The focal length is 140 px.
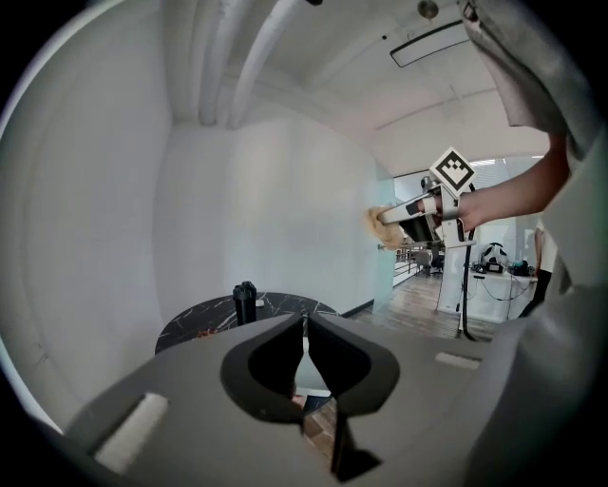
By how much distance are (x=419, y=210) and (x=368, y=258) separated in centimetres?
179.2

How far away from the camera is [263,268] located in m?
1.09

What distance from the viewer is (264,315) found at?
2.190 ft

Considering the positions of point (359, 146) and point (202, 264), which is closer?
point (202, 264)

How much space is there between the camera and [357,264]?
1.72 m

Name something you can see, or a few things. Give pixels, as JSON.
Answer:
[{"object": "dark bottle", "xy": [241, 302]}]

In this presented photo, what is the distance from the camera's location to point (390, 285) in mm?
2221

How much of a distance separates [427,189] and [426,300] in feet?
8.96

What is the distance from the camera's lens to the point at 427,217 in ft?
0.73

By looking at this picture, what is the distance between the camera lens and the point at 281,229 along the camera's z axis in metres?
1.17

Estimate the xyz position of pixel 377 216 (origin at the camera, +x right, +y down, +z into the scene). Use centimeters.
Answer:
(14.4, -5.3, 26.0)

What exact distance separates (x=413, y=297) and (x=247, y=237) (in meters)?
2.77

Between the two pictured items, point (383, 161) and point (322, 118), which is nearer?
point (322, 118)

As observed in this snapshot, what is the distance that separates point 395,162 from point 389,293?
2296mm

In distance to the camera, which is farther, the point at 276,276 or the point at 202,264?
the point at 276,276

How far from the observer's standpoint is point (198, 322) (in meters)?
0.53

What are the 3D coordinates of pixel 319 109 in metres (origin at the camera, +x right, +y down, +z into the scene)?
(0.194, -1.621, 1.364)

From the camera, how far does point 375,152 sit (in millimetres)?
2039
